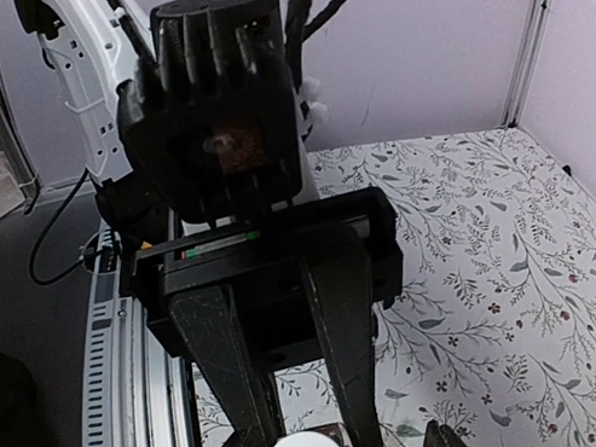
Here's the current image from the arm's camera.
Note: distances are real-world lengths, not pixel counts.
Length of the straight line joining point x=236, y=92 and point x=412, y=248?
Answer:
0.518 m
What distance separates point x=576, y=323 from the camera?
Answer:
0.446 m
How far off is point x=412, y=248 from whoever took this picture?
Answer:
0.560 m
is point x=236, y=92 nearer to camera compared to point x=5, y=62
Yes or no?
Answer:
yes
